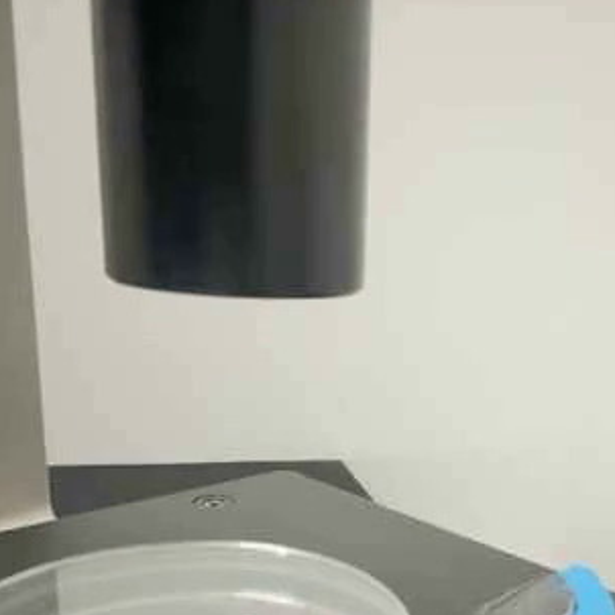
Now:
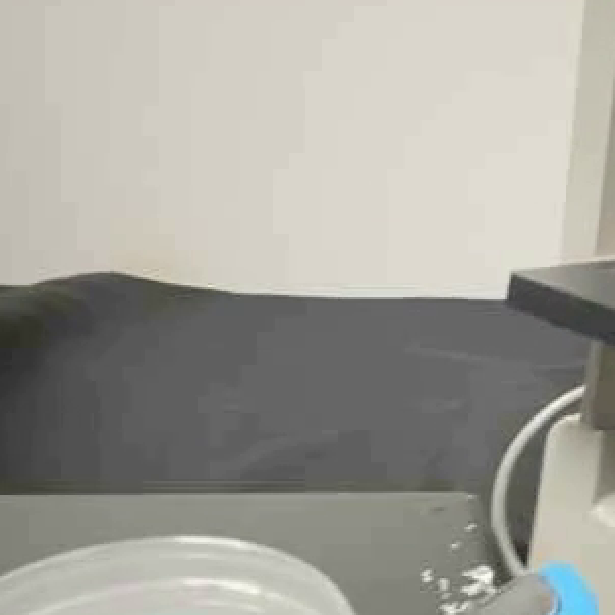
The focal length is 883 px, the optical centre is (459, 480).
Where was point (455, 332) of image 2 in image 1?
hidden
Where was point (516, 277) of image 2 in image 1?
out of view
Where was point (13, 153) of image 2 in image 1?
out of view
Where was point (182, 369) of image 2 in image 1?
out of view
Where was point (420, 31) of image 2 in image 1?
out of view
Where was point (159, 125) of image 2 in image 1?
out of view
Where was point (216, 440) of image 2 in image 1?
out of view
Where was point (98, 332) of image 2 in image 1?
out of view
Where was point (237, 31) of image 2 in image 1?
out of view
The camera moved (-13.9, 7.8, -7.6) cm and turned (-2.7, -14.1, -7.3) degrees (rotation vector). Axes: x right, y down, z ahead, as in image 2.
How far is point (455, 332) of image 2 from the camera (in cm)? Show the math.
Same point in image 1: hidden, so can't triangulate
Depth by eye ~ 80.9 cm
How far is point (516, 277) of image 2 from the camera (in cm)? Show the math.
Same point in image 1: out of view, so can't triangulate
Depth by eye ~ 29.0 cm
